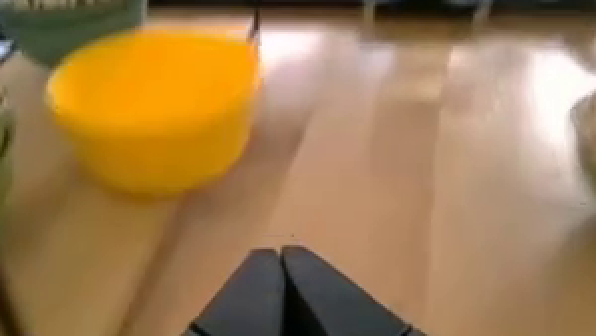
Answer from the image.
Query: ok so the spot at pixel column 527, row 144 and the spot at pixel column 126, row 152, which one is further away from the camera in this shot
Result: The spot at pixel column 527, row 144.
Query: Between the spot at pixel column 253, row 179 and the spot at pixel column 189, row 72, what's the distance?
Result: Approximately 8.5 centimeters.
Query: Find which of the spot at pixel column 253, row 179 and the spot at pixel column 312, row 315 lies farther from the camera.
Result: The spot at pixel column 253, row 179.
